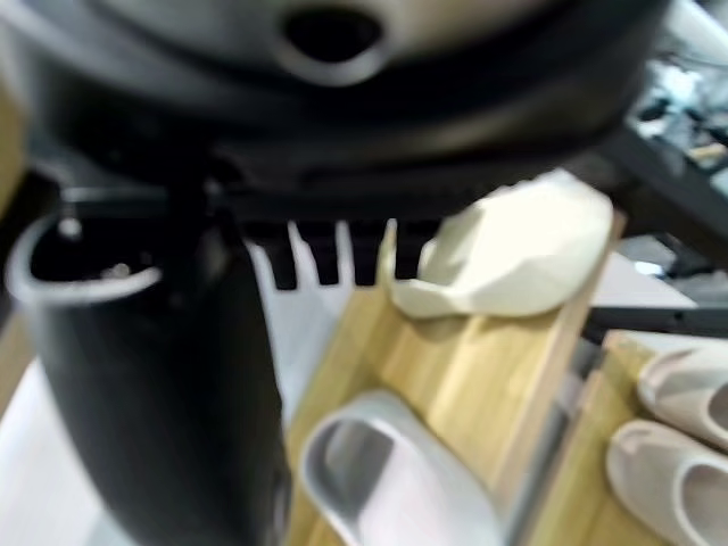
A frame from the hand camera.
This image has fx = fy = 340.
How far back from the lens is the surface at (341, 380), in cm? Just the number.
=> 36.5
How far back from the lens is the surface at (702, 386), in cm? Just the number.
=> 34.9
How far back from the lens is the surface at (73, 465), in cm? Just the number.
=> 37.6
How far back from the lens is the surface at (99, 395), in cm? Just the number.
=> 6.1
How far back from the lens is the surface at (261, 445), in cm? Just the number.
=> 9.0
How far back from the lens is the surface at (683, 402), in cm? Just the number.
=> 36.5
